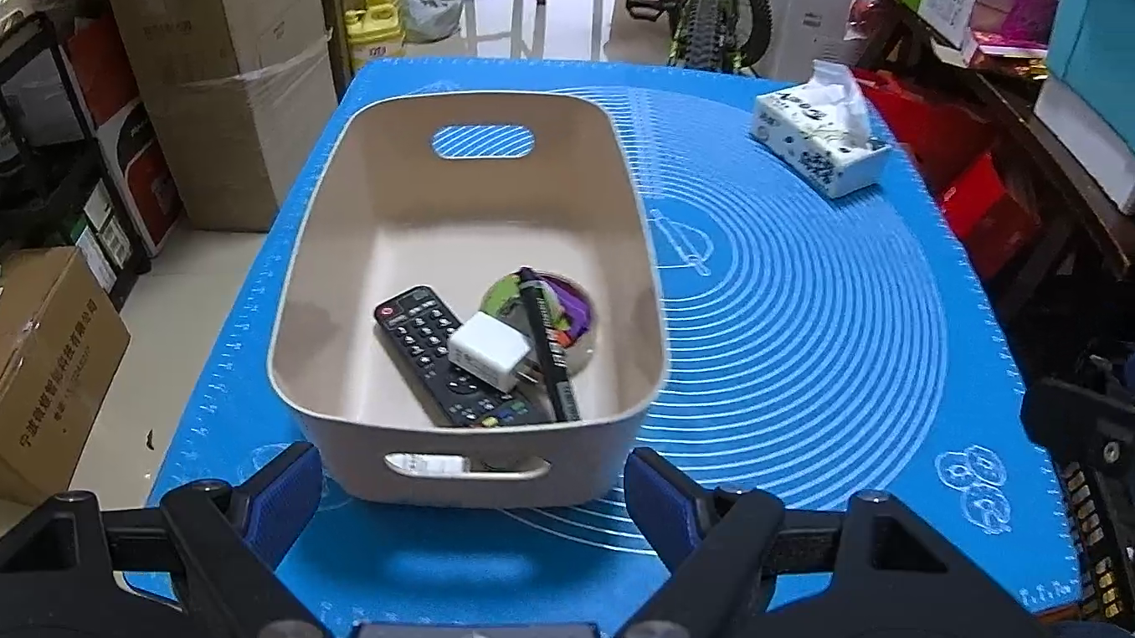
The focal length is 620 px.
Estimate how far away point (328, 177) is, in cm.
41.1
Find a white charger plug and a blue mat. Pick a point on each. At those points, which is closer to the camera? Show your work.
White charger plug: at (490, 352), depth ≈ 38.5 cm
Blue mat: at (810, 311), depth ≈ 45.6 cm
Depths: 38.5 < 45.6
Closer to the camera: white charger plug
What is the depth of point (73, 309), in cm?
88.6
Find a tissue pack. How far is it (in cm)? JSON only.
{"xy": [819, 141], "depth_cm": 53.4}
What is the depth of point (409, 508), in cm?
36.5
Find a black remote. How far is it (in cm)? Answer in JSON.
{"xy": [429, 353], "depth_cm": 41.8}
